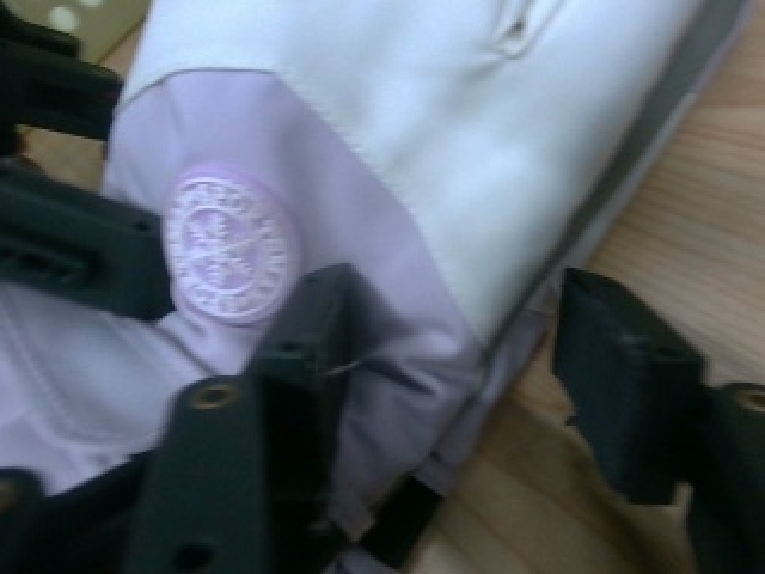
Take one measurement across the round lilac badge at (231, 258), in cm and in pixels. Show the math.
True span ≈ 2.7 cm
Endpoints: (231, 175), (231, 324)
Span in the image = 324 - 175 = 149 px
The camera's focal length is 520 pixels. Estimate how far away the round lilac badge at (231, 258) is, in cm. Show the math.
Distance = focal length * true span / span in the image = 520 * 2.7 / 149 = 9.4 cm
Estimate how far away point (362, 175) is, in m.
0.09
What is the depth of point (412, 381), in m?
0.09
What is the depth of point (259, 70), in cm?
8.8
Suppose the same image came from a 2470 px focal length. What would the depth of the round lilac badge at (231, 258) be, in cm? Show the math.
Distance = focal length * true span / span in the image = 2470 * 2.7 / 149 = 44.8 cm
